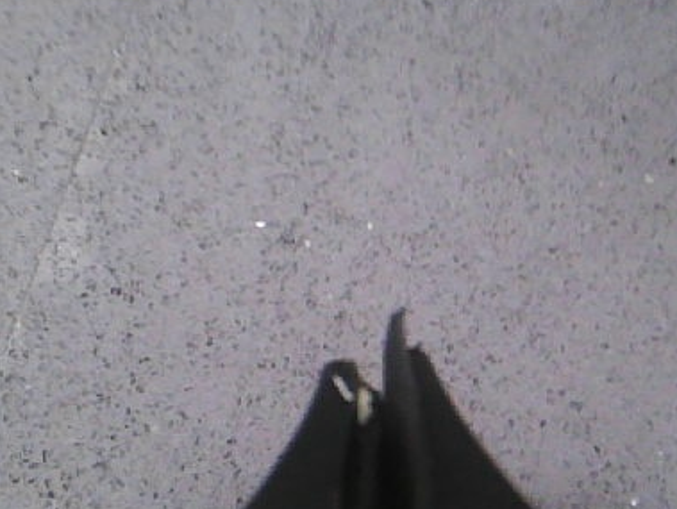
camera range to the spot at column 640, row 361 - 33 cm
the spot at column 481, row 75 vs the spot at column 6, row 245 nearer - The spot at column 6, row 245
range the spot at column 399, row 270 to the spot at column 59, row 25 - 17 cm
